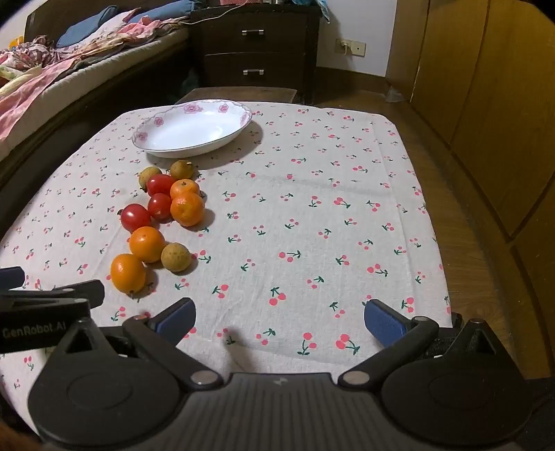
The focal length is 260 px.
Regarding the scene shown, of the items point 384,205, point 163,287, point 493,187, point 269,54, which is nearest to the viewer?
point 163,287

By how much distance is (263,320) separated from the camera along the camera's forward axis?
0.193m

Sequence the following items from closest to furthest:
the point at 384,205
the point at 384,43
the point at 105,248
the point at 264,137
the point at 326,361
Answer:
the point at 326,361 → the point at 105,248 → the point at 384,205 → the point at 264,137 → the point at 384,43

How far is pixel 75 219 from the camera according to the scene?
256 millimetres

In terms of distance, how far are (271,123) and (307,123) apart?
0.196 feet

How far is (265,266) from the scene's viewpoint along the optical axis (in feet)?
0.740

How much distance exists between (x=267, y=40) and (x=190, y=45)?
1.136 ft

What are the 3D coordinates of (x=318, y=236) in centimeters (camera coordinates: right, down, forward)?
(3.7, -0.5, 24.7)

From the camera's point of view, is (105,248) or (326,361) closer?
(326,361)

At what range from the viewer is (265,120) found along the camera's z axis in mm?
405

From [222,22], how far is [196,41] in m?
0.147

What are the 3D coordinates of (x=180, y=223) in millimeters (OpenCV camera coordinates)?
(-100, -17, 245)

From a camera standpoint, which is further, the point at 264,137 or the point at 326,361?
the point at 264,137

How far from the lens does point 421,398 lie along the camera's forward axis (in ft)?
0.140

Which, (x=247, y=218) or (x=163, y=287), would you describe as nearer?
(x=163, y=287)

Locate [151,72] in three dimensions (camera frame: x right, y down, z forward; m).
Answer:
(-0.426, -0.559, 0.641)

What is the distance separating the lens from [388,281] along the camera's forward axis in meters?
0.215

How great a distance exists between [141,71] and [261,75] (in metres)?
0.574

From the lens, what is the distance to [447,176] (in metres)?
0.759

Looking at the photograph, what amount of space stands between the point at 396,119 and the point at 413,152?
0.323m

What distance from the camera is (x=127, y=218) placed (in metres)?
0.228

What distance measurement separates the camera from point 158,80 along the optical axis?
2.293 ft

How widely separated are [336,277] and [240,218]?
0.112 metres
